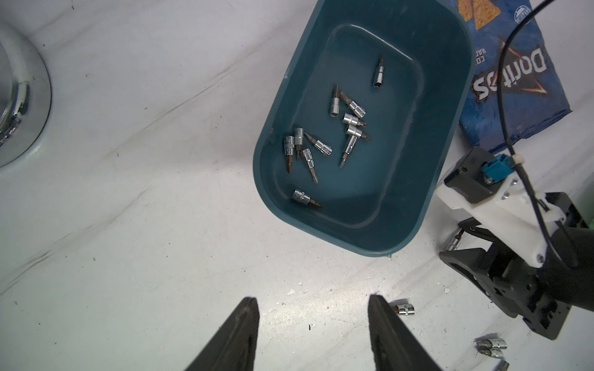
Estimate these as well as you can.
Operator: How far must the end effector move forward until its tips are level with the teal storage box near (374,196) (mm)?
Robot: 158
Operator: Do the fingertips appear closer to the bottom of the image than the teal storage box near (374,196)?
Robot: yes
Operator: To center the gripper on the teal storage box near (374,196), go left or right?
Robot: right
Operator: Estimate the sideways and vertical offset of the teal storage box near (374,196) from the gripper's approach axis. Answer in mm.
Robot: 86 right, 38 down
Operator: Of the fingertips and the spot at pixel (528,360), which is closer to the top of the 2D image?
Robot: the fingertips
